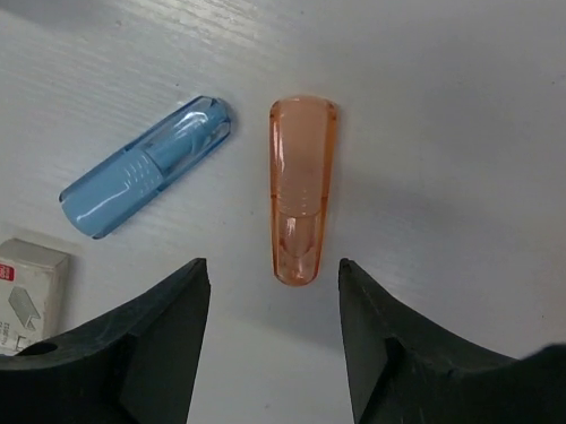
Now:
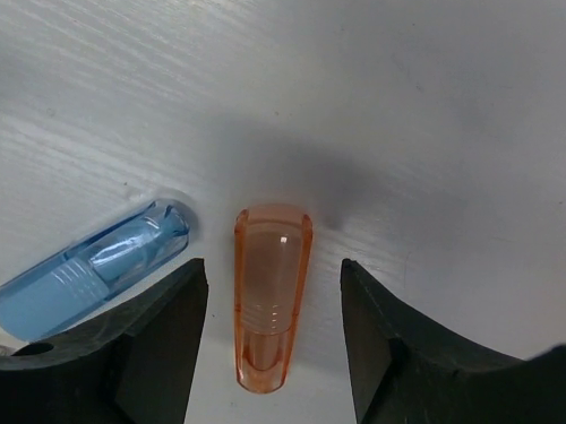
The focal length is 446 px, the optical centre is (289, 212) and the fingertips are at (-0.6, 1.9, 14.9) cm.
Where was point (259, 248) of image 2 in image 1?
[291, 134]
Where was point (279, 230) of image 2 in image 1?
[307, 117]
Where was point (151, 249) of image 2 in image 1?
[199, 138]
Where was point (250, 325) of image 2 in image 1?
[285, 209]
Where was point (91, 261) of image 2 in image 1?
[149, 152]
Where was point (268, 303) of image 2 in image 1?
[300, 188]
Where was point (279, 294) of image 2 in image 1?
[308, 178]
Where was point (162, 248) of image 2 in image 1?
[208, 137]
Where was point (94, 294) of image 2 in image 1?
[151, 183]
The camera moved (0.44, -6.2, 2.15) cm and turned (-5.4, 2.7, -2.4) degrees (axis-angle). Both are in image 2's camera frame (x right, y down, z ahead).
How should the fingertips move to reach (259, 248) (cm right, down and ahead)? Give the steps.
In image 1: (291, 134)
Lens distortion: small
With the camera's turn undone = (291, 134) rotated by (5.4, -2.7, 2.4) degrees = (274, 89)
Shift in y = 89 − 248 = -159 px
Pixels from centre = 89 − 212 = -123 px
Depth = (focal length × move down − pixels from centre × move ahead) / shift = (446 × (-6.2) − (-123) × 2.15) / (-159) = (-2765.2 − (-264.45)) / (-159) = -2500.75 / (-159) = 15.7 cm
Right of the camera = (x − centre x) × depth / focal length = (259 − 289) × 15.7 / 446 = -1.1 cm
Down from the camera = (y − centre y) × depth / focal length = (248 − 212) × 15.7 / 446 = 1.3 cm
From the fingertips = (right, down, depth) − fingertips = (-1.1, 1.3, 15.7) − (-0.6, 1.9, 14.9) = (-0.5, -0.6, 0.8) cm
Between the fingers? maybe
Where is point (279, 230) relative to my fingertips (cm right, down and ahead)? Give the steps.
In image 1: (307, 117)
Lens distortion: small
With the camera's turn undone = (307, 117) rotated by (5.4, -2.7, 2.4) degrees = (291, 73)
Shift in y = 73 − 230 = -157 px
Pixels from centre = 73 − 212 = -139 px
Depth = (focal length × move down − pixels from centre × move ahead) / shift = (446 × (-6.2) − (-139) × 2.15) / (-157) = (-2765.2 − (-298.85)) / (-157) = -2466.35 / (-157) = 15.7 cm
Right of the camera = (x − centre x) × depth / focal length = (279 − 289) × 15.7 / 446 = -0.4 cm
Down from the camera = (y − centre y) × depth / focal length = (230 − 212) × 15.7 / 446 = 0.6 cm
From the fingertips = (right, down, depth) − fingertips = (-0.4, 0.6, 15.7) − (-0.6, 1.9, 14.9) = (0.2, -1.3, 0.8) cm
Between the fingers? maybe
